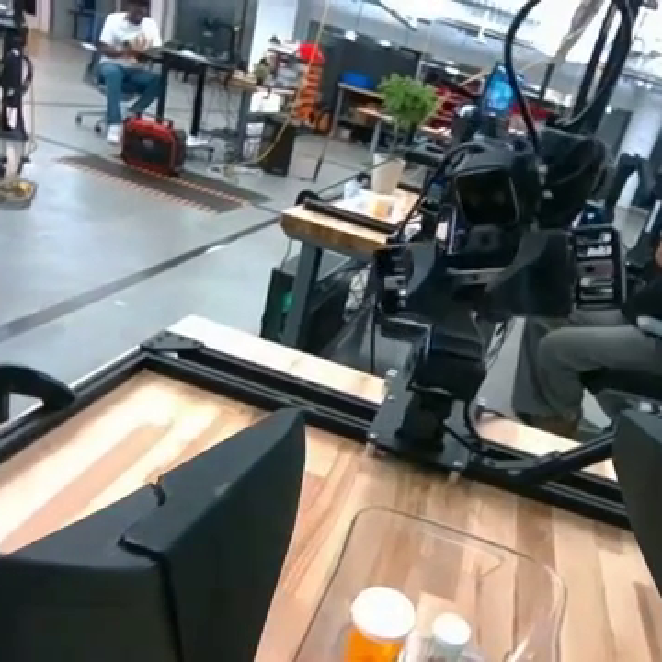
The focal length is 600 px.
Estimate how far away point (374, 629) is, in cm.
41.1
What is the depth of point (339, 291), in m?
2.301
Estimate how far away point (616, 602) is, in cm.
60.0
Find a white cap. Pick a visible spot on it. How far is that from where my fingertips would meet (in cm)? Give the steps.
Where the fingertips would meet: pixel (472, 439), depth ~ 11.0 cm
White cap: pixel (383, 613), depth ~ 42.5 cm
Forward = object depth - fingertip depth = 42.5 - 11.0 = 31.5 cm
Right of the fingertips ~ -3.5 cm
Down from the fingertips ~ 18.0 cm
Total distance = sqrt(forward**2 + right**2 + down**2) = sqrt(31.5**2 + (-3.5)**2 + 18.0**2) = 36.4 cm
